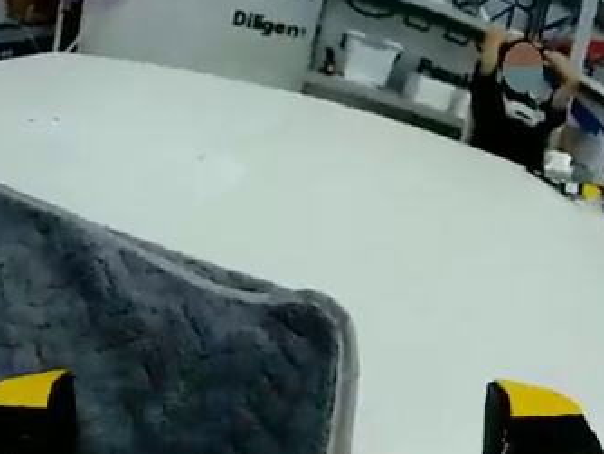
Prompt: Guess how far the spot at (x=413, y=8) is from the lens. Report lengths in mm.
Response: 2174 mm

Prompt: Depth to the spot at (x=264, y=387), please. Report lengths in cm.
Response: 13.8 cm

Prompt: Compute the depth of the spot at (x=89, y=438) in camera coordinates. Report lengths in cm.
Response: 10.7 cm

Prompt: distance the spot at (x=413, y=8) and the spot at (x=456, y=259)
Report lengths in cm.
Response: 244.6 cm

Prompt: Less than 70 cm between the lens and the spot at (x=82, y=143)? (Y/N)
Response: Y

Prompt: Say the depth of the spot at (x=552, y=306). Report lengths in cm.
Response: 29.3 cm

